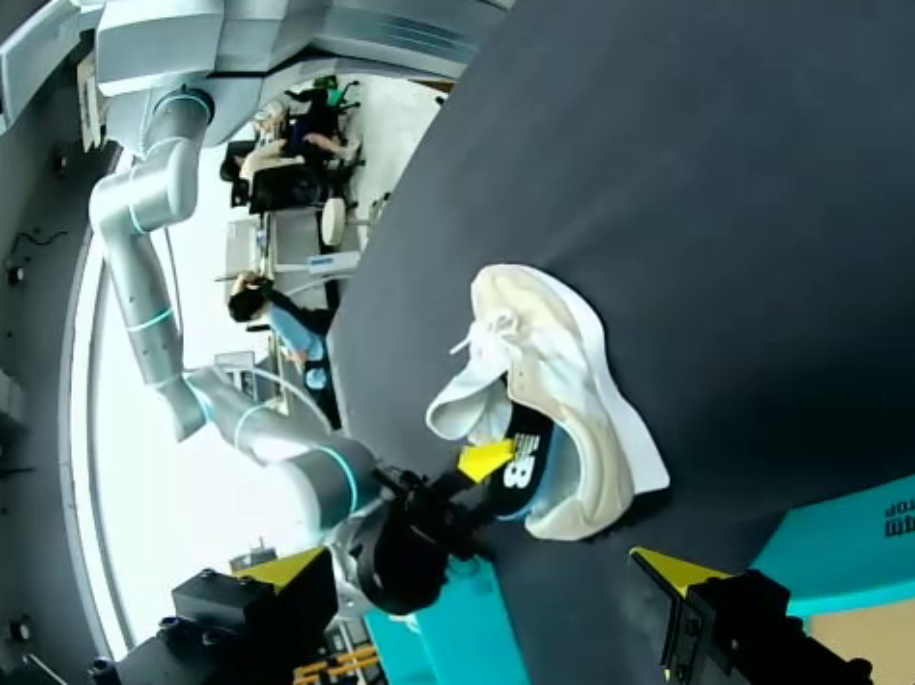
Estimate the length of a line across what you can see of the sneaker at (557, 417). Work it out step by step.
True span ≈ 19.7 cm
Edge pixels: (472, 327), (633, 497)
Span in the image = √((633 - 472)² + (497 - 327)²) = 234 px
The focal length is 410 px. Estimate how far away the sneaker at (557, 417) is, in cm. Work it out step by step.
Depth = focal length × true span / span in the image = 410 × 19.7 / 234 = 34.5 cm
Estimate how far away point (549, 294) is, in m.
0.34
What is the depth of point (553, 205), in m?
0.39
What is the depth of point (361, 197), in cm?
305.5
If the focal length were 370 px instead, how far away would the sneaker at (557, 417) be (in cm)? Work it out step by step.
Depth = focal length × true span / span in the image = 370 × 19.7 / 234 = 31.1 cm
